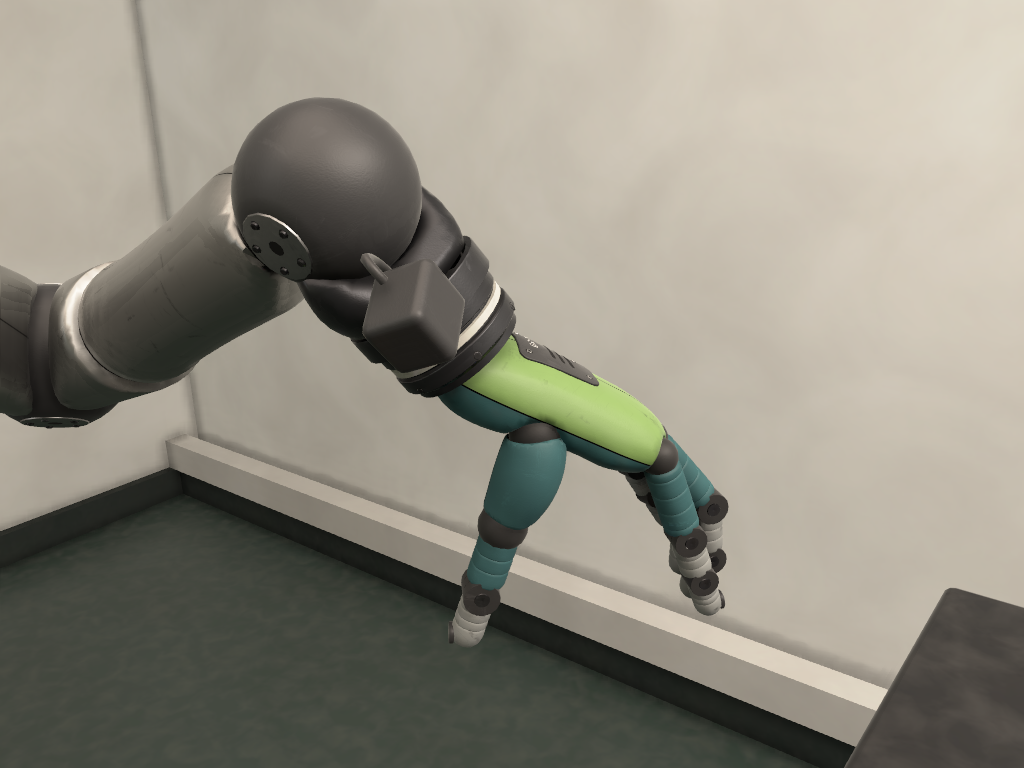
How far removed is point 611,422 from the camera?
0.382 metres

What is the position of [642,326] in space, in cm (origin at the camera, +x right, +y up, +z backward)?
(25.8, 11.3, -178.4)

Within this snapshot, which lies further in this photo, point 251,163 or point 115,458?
point 115,458

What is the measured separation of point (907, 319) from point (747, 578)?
2.011 feet

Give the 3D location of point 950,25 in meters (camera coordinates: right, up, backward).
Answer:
(0.642, 0.525, -1.323)

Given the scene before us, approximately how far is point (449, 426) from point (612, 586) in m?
0.543

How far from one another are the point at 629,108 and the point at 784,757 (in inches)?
49.51

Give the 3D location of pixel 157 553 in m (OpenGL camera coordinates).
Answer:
(-0.987, -0.472, -2.517)

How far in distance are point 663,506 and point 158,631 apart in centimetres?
204.9

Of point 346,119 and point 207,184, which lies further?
point 207,184

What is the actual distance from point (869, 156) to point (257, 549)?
1.871m

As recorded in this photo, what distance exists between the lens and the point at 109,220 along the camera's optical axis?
2.557m

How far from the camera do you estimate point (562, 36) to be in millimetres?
1718

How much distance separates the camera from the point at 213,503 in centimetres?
278.1

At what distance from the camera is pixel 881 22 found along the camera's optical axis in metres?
1.378

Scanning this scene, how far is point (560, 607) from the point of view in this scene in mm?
1971

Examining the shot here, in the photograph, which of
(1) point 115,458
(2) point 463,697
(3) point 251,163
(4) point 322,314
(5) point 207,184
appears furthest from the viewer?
(1) point 115,458

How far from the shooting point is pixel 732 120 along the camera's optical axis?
5.121 ft

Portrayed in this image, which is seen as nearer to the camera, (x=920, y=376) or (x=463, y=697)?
(x=920, y=376)

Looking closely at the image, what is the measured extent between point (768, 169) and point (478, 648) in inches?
47.92

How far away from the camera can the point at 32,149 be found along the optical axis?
2.357 metres

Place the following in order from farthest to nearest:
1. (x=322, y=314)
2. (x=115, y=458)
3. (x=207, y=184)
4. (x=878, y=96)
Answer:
(x=115, y=458)
(x=878, y=96)
(x=207, y=184)
(x=322, y=314)

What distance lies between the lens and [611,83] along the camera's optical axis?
66.23 inches
